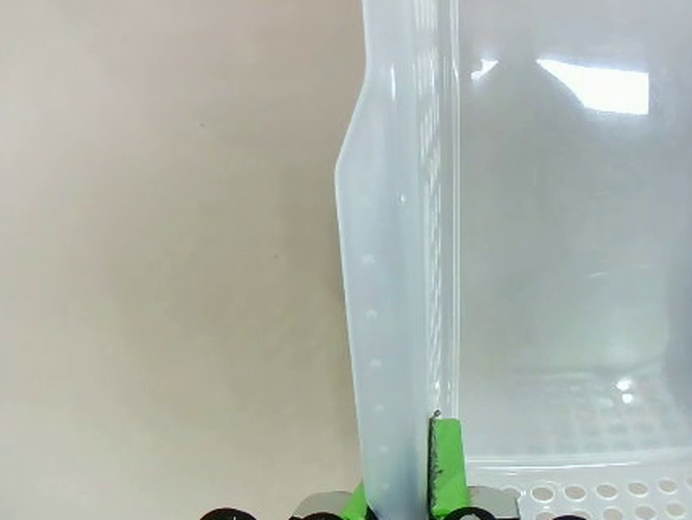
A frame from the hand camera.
Relative to the camera, the surface at (x=444, y=99) sits at a depth of 17.5 centimetres.
From the camera's viewpoint, the closer of the surface at (x=208, y=8) and the surface at (x=87, y=199) is the surface at (x=208, y=8).
Seen from the camera, the surface at (x=199, y=70) lies at a depth of 19.0 centimetres.
The distance from the camera to the surface at (x=529, y=338) is 19.9 centimetres.
In the real scene, the surface at (x=208, y=8) and the surface at (x=150, y=433) are separated by 19.1 centimetres, point to point.
The distance between the lens and the surface at (x=150, y=433) is 26.3 centimetres.
The direct distance between the surface at (x=529, y=338) and the surface at (x=199, y=70) works out to 14.9 centimetres.
